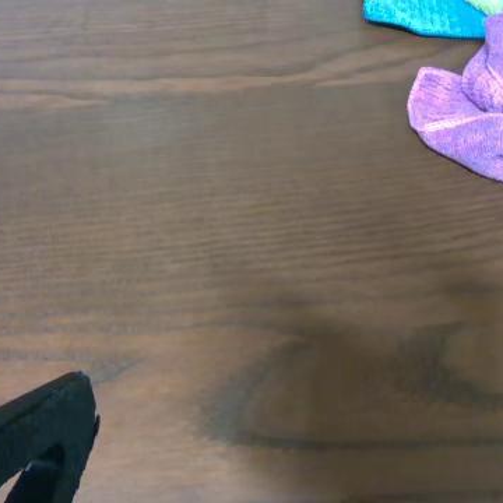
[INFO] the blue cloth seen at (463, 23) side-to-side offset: right: 0.114 m
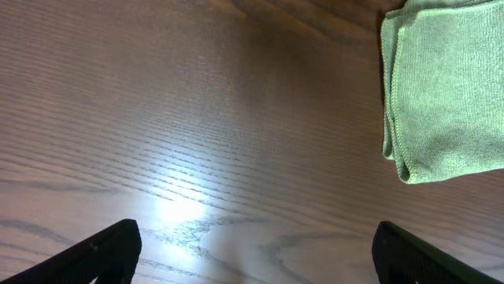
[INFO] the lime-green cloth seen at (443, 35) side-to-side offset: right: 0.169 m
